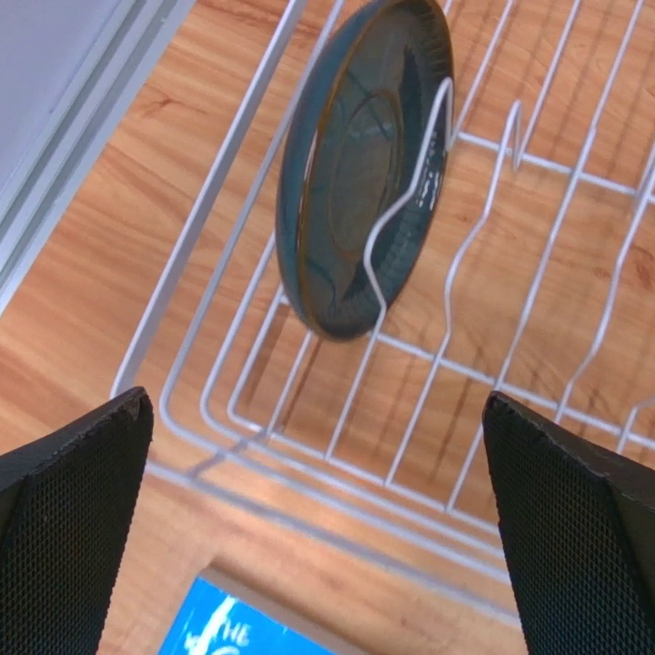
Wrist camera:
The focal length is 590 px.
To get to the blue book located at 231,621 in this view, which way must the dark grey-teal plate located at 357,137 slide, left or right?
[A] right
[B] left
[B] left

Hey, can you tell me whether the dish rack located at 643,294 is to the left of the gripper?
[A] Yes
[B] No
[B] No

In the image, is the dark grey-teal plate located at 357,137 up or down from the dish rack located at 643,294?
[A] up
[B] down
[A] up

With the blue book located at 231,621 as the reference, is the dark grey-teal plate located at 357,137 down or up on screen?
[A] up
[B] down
[A] up

